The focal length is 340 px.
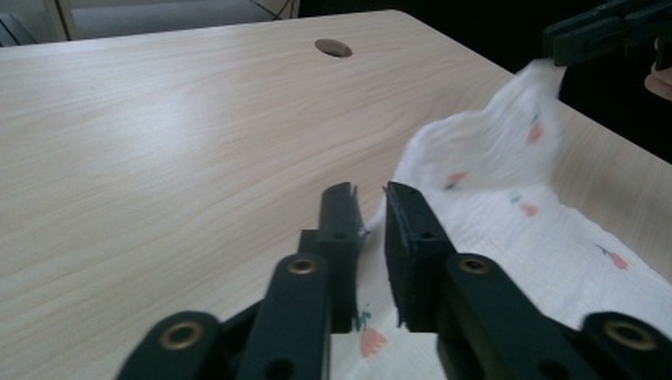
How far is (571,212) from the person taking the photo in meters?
0.309

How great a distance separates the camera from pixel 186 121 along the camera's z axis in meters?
0.272

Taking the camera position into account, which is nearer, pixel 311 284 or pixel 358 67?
pixel 311 284

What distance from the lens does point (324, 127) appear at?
31.1cm

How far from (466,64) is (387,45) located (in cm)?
12.6

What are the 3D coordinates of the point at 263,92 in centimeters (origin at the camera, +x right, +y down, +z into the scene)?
(-6.7, -9.2, 32.6)

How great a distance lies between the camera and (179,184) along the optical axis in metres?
0.228

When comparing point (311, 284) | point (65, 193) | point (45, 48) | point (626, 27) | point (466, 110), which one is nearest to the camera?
point (311, 284)

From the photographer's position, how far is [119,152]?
0.766 ft

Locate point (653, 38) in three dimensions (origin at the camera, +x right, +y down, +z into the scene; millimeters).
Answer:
(225, -106, 241)

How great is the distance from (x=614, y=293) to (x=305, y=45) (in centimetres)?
38.8

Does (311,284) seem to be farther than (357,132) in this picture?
No

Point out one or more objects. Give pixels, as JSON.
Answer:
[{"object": "cloth", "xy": [490, 159]}]

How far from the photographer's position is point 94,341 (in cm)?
15.5

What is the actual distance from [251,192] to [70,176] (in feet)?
0.361

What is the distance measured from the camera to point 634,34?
0.241m

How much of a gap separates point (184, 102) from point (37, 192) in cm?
12.6

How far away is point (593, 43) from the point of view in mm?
248
